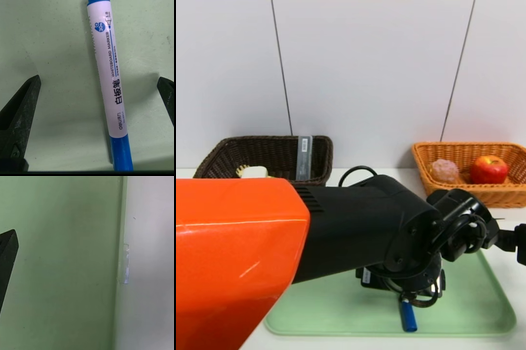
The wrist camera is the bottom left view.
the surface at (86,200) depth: 9.2 in
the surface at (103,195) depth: 9.1 in
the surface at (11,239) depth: 4.7 in
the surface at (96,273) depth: 8.5 in
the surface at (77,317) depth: 8.4 in
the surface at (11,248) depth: 4.7 in
